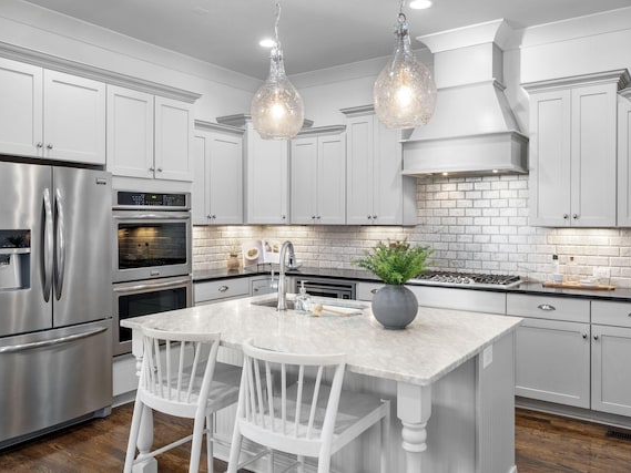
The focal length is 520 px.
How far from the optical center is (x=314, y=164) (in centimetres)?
555

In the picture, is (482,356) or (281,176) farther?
(281,176)

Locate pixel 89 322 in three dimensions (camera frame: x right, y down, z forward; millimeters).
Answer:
(-1651, 631, 3828)

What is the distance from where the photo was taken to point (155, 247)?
4377 mm

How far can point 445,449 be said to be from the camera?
247 cm

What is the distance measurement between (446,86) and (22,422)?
4.10 m

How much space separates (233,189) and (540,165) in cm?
297

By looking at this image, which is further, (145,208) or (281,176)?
(281,176)

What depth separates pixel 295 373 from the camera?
9.68 ft

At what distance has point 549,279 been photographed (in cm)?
451

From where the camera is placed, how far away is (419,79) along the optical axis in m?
2.68

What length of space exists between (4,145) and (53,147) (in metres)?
0.33

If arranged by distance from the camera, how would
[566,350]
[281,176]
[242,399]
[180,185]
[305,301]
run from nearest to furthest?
[242,399]
[305,301]
[566,350]
[180,185]
[281,176]

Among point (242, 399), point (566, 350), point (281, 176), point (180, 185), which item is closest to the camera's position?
point (242, 399)

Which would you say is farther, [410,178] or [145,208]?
[410,178]

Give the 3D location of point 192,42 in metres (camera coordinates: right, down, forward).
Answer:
(-1.13, -1.78, 4.82)

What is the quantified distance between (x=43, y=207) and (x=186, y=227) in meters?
1.31

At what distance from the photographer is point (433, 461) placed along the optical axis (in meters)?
2.50

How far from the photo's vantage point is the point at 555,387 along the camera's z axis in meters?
3.93

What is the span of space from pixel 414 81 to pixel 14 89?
104 inches

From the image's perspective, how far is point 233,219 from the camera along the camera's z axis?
5523 millimetres

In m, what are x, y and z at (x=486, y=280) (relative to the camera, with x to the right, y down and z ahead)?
(1.42, 0.37, 4.36)

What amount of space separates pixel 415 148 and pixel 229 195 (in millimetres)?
1983
